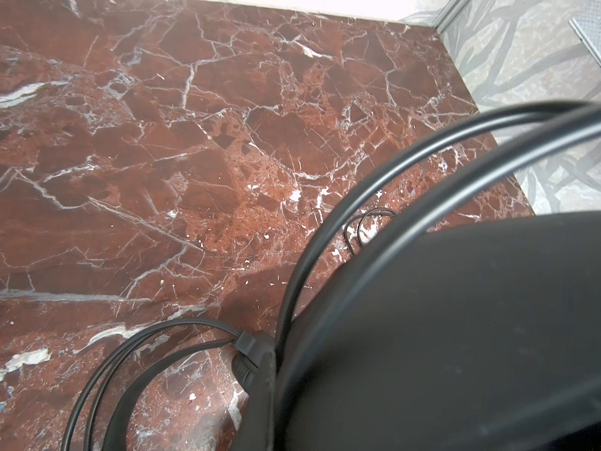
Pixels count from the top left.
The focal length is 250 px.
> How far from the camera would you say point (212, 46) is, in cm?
41.4cm
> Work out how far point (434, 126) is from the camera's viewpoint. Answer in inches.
22.5in
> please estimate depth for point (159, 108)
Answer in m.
0.346m
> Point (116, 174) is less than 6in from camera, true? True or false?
false
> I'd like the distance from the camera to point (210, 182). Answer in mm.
342mm
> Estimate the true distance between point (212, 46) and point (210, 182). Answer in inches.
9.4in
